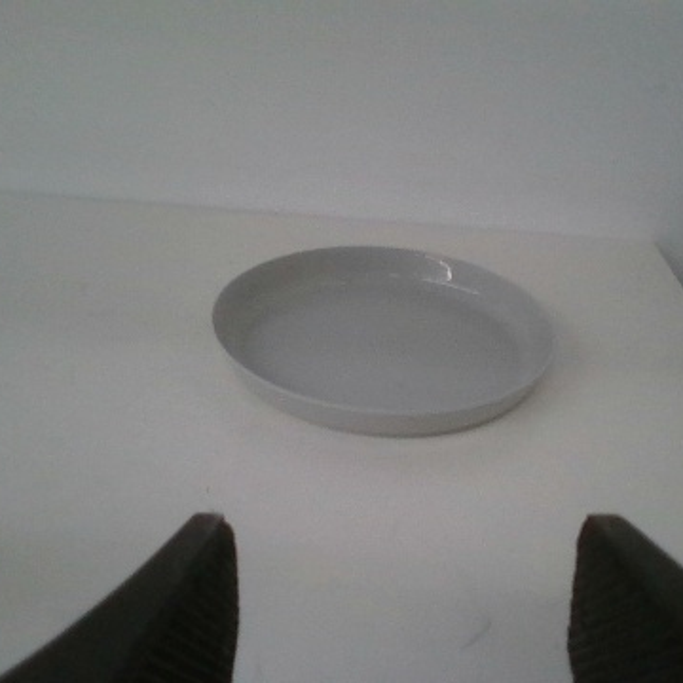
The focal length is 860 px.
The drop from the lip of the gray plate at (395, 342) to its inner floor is 16 mm.
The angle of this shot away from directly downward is 60 degrees.
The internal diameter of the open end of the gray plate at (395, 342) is 179 mm.
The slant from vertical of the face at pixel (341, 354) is 89 degrees.
